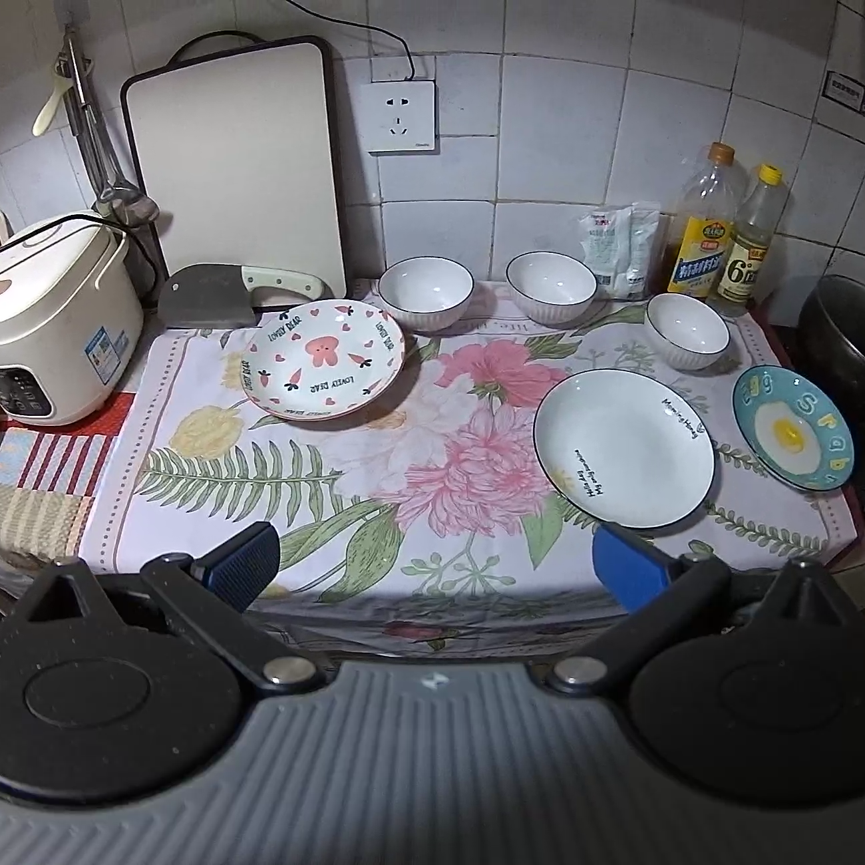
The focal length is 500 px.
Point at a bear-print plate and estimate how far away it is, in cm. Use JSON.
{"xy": [321, 358], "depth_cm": 59.6}
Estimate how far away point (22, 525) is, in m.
0.446
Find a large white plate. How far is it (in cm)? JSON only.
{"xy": [617, 440], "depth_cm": 51.2}
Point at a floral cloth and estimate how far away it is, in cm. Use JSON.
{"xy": [428, 535], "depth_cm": 45.6}
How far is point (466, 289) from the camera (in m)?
0.611
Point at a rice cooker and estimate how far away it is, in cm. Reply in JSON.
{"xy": [47, 319], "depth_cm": 42.6}
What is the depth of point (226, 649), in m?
0.065
